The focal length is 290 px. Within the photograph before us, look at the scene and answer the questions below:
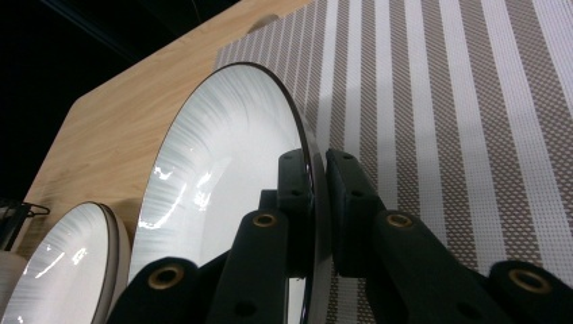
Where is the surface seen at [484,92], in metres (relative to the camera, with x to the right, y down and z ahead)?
(0.110, -0.038, 0.161)

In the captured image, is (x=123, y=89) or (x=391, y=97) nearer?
(x=391, y=97)

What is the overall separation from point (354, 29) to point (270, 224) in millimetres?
218

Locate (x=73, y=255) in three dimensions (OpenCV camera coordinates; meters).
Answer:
(-0.234, 0.104, 0.321)

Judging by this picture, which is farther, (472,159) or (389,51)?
(389,51)

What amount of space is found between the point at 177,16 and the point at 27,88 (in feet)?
2.356

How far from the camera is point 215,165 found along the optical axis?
0.709 ft

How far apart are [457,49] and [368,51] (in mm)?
61

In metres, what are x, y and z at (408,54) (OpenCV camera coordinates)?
(0.084, -0.073, 0.200)

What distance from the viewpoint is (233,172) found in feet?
0.674

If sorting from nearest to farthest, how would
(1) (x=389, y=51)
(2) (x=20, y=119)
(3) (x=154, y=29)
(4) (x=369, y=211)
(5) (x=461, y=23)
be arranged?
(4) (x=369, y=211), (5) (x=461, y=23), (1) (x=389, y=51), (2) (x=20, y=119), (3) (x=154, y=29)

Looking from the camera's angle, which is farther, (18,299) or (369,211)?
(18,299)

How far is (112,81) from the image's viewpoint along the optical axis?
0.561 meters

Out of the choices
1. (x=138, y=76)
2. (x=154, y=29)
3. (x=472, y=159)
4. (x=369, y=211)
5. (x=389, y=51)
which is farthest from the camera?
(x=154, y=29)

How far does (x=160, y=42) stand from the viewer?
1457 millimetres

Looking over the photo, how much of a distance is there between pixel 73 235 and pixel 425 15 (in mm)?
398

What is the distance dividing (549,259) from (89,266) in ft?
1.194

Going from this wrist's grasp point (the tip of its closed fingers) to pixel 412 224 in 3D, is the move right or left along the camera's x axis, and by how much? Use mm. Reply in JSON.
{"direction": "right", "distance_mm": 22}

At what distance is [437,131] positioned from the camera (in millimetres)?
167

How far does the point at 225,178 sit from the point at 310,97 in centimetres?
9.3

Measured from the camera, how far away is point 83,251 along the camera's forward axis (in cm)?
31.6

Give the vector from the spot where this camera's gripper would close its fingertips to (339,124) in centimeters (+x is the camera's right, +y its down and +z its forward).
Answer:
(2.9, -3.2, 9.6)

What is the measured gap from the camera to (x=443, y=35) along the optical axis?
7.51 inches

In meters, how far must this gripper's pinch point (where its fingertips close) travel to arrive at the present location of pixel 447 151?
0.093

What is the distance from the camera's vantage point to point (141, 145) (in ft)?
1.227

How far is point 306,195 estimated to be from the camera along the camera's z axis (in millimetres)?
80

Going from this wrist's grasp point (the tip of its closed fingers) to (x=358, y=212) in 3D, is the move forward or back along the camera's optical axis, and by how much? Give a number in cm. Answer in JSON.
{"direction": "back", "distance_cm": 3.6}
